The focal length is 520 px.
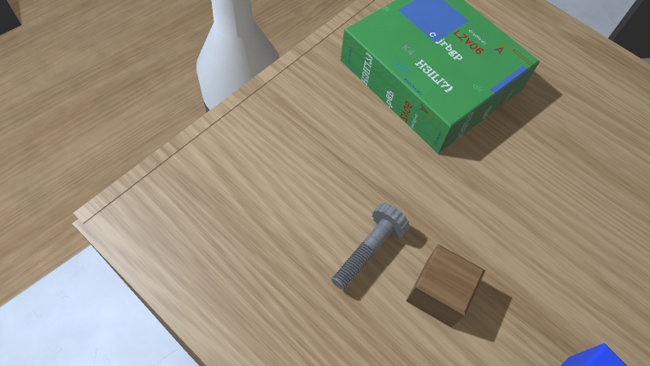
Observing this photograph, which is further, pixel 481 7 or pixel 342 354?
pixel 481 7

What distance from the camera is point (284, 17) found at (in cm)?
157.7

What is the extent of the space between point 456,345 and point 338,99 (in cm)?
14.7

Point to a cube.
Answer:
(446,286)

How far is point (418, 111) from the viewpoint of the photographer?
0.281m

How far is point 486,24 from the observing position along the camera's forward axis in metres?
0.302

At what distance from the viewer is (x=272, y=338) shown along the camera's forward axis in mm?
238

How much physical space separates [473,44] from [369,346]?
0.174 metres

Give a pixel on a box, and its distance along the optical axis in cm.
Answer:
(436, 62), 28.5 cm

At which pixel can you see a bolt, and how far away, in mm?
(385, 227), 252 mm

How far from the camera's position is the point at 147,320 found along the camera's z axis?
54.7 cm

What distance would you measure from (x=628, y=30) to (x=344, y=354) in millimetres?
503

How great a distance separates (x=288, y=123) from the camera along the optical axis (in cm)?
29.4

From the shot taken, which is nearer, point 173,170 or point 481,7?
point 173,170

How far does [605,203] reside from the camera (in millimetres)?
281

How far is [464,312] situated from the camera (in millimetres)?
224

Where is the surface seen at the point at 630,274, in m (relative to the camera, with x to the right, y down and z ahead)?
(0.155, 0.046, 0.263)

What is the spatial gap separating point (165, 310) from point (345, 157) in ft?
0.389

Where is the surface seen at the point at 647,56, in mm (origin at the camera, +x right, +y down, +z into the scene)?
(370, -145, 591)

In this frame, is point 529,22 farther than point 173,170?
Yes
